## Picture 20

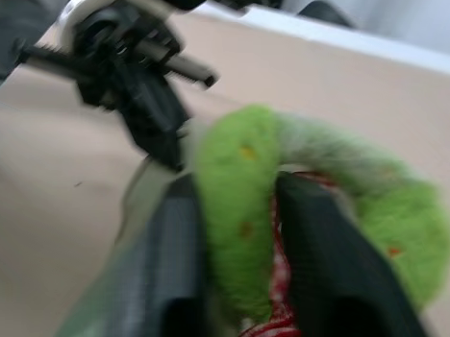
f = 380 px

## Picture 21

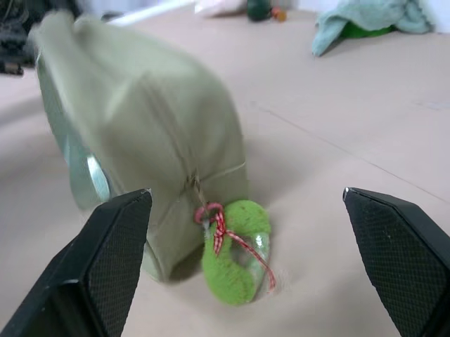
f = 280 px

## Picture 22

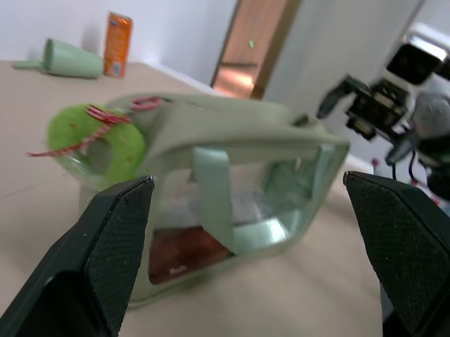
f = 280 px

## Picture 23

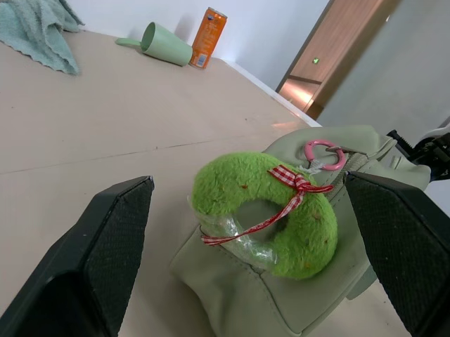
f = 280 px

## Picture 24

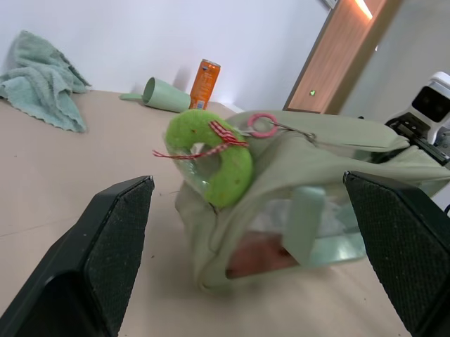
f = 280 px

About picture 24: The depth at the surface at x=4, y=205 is 261mm.
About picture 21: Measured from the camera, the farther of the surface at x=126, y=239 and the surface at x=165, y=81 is the surface at x=165, y=81.
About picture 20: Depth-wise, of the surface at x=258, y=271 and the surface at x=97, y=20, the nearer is the surface at x=258, y=271.
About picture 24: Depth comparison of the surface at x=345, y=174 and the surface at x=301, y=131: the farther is the surface at x=301, y=131.
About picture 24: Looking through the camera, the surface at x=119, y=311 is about 71mm away.
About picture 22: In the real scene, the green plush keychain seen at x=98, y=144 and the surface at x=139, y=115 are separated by 34mm, point to point.
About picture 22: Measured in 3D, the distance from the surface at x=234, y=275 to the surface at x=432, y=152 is 324mm.
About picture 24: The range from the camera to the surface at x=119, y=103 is 605mm.
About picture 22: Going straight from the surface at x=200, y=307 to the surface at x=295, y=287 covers 113mm.
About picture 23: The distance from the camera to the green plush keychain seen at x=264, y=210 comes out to 151mm.
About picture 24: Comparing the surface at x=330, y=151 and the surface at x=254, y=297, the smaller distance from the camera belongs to the surface at x=330, y=151.
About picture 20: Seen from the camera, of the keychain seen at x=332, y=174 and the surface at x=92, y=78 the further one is the surface at x=92, y=78.
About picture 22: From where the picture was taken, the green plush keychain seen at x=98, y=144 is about 188mm away.
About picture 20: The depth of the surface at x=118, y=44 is 192mm.
